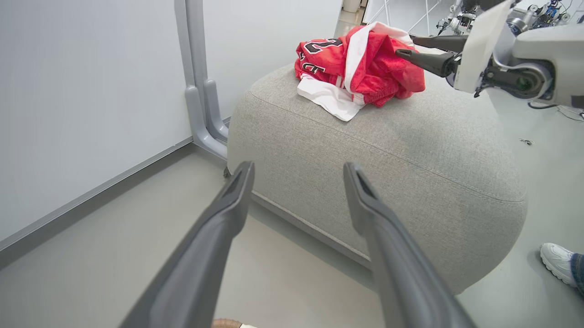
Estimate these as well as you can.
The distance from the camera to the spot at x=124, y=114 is 49.4 cm.
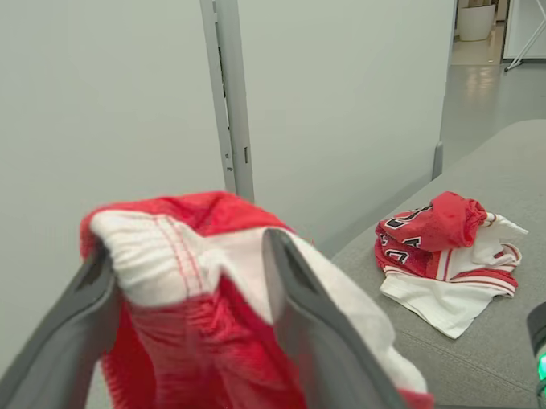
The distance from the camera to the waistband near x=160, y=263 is 9.5 cm.
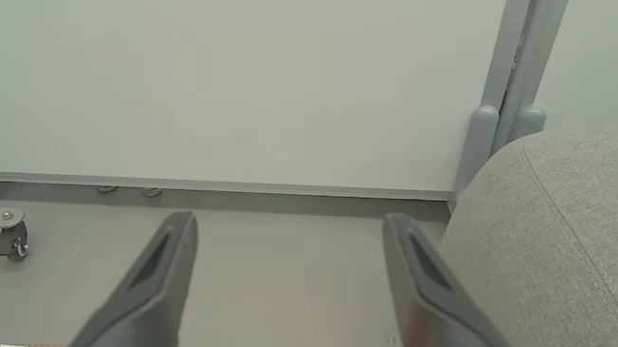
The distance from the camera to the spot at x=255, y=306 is 68.4 cm.
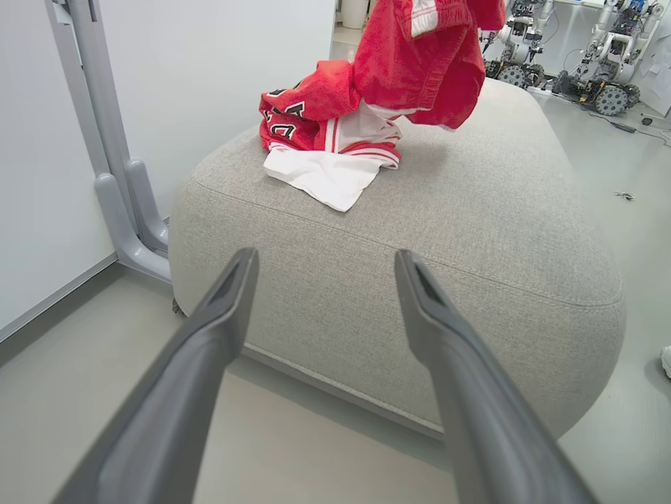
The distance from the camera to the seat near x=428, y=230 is 36.5 cm.
